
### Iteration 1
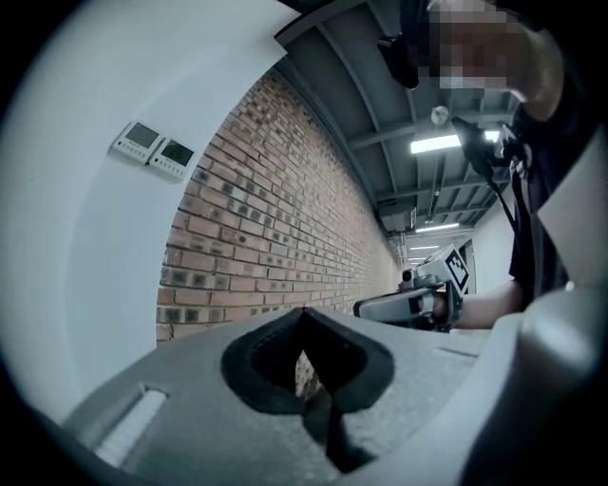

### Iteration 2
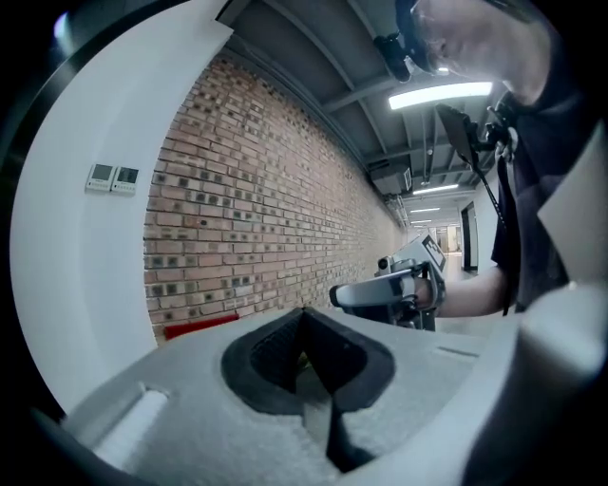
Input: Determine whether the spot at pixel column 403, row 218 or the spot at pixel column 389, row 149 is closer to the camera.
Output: spot at pixel column 389, row 149
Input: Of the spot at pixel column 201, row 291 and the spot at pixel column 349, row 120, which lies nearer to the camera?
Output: spot at pixel column 201, row 291
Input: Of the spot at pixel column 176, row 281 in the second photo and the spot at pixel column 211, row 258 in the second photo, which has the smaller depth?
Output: spot at pixel column 176, row 281 in the second photo
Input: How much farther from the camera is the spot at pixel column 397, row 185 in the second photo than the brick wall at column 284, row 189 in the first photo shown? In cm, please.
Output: 189.4
